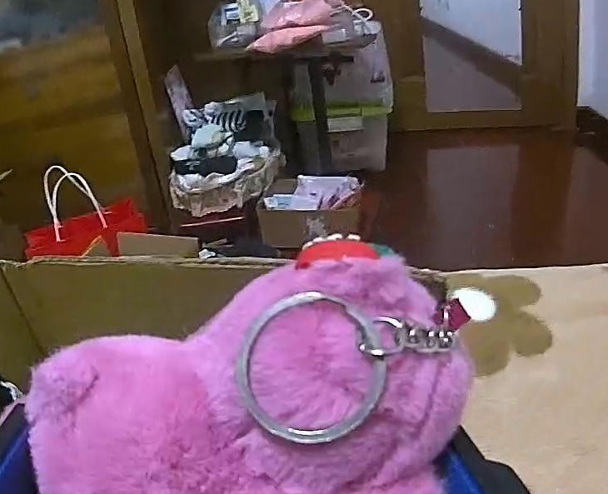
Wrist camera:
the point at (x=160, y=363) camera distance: 9.3 cm.
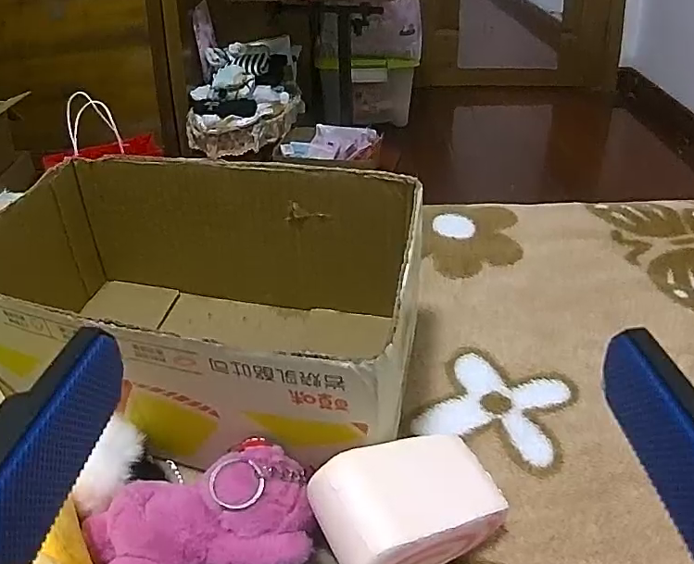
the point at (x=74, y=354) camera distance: 9.4 cm.
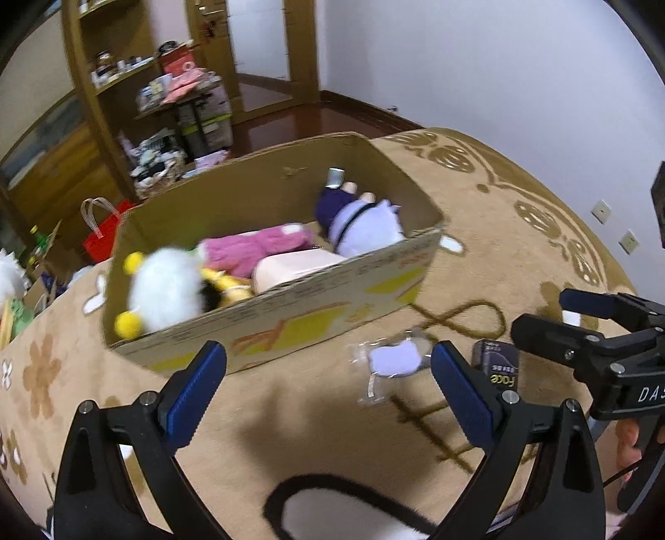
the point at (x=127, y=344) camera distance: 10.9 cm.
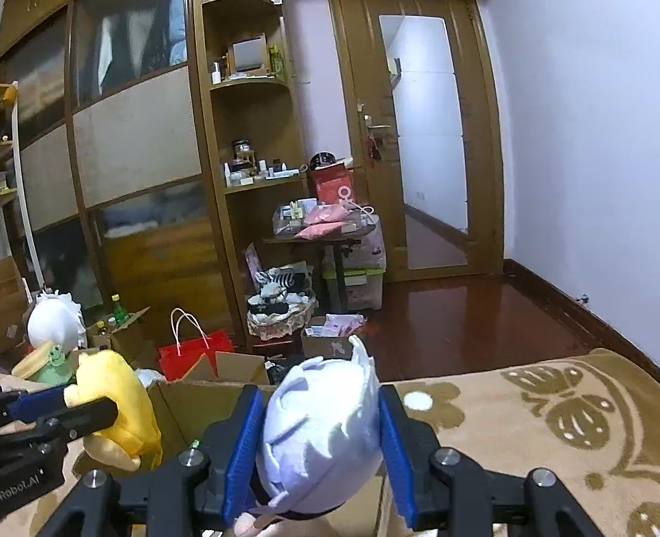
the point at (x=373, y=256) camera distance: 150.8 cm.
